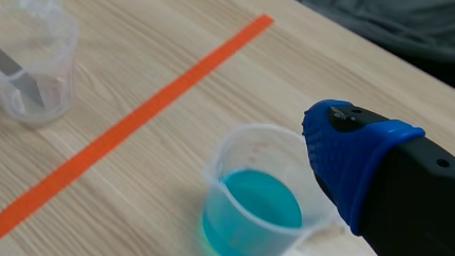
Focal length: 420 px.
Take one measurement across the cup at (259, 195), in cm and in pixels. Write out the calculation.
True size ≈ 8.8 cm
Edges: (222, 143), (294, 245)
Apparent size = √((294 - 222)² + (245 - 143)²) = 125 px
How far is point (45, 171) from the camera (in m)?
0.375
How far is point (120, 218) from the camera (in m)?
0.355
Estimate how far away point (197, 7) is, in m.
0.553
